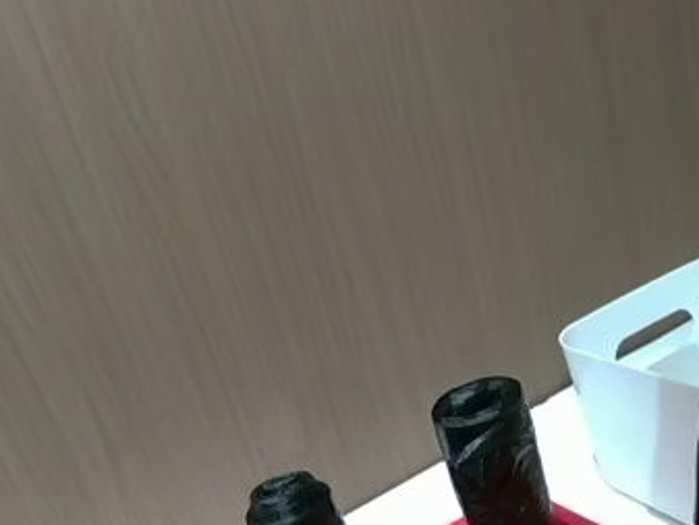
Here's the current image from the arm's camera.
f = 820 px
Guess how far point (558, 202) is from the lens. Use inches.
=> 27.4 inches, roughly.
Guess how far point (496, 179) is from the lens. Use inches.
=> 26.1 inches, roughly.
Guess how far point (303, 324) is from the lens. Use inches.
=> 23.5 inches, roughly.
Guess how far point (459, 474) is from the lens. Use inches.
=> 15.3 inches, roughly.
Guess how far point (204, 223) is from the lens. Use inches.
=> 21.8 inches, roughly.
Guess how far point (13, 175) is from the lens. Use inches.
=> 19.4 inches, roughly.
